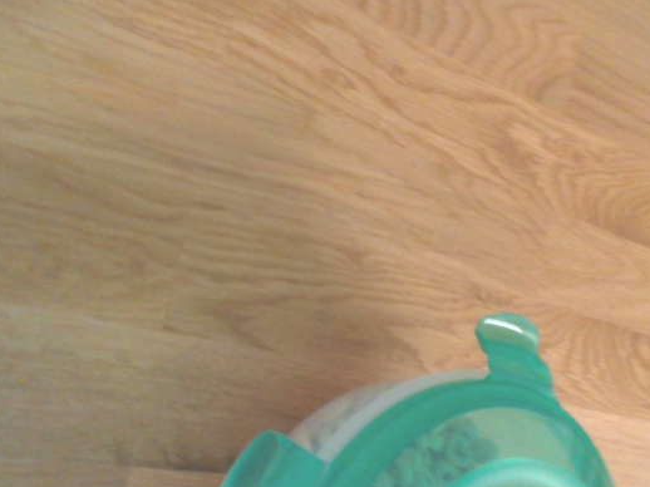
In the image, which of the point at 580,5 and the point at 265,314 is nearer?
the point at 265,314

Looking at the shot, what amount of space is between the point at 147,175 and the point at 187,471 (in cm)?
11.2

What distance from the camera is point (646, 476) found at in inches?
17.18

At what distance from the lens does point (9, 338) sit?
0.843ft

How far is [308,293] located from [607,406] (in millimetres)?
204

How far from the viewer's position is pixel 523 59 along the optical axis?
38.5cm

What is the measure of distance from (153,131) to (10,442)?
0.381 feet

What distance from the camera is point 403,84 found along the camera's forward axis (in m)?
0.345

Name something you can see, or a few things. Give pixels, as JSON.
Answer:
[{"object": "lid", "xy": [479, 466]}]

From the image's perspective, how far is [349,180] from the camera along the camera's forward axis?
1.096 feet

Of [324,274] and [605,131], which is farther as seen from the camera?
[605,131]

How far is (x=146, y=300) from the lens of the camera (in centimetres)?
28.2

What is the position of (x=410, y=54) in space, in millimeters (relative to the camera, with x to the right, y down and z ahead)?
(39, -87, 347)

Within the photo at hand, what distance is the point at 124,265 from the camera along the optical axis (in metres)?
0.277

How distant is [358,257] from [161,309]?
0.308 feet

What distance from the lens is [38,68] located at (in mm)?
259

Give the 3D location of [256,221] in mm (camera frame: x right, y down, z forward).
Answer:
(-28, -9, 312)
